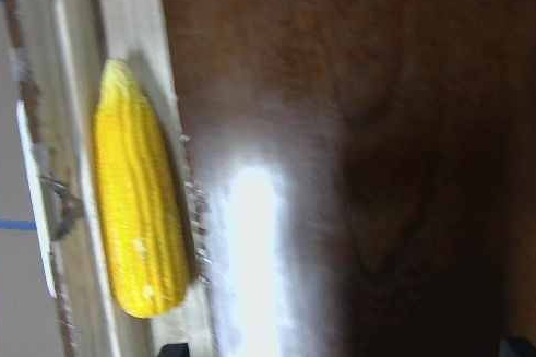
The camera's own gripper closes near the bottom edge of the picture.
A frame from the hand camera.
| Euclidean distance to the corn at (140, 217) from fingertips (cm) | 22.0 |
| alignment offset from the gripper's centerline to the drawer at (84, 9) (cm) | 17.0 left, then 14.9 up |
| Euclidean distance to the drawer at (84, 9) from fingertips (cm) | 31.4 |
